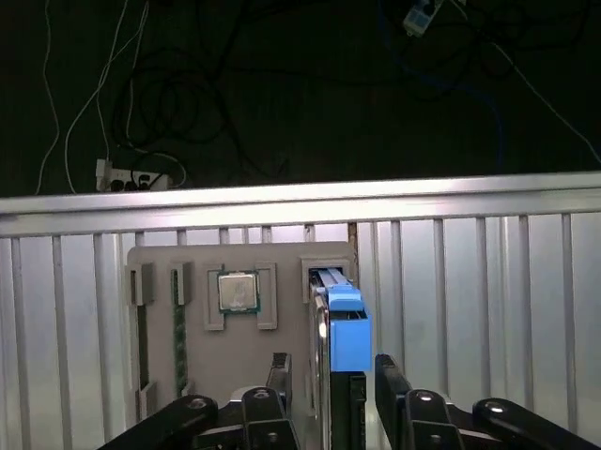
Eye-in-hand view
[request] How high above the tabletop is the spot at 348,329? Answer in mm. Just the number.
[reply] 160
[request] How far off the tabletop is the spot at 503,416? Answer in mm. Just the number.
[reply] 242
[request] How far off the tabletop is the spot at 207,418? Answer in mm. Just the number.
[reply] 246
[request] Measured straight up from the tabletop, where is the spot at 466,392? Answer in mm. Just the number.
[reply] 0
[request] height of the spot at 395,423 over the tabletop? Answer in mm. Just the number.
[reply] 232
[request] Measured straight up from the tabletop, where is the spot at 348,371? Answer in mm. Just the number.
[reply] 160
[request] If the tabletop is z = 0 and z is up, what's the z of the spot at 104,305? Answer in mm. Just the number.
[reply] 0
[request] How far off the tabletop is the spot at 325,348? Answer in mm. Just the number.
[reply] 155
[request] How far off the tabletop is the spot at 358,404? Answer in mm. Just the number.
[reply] 156
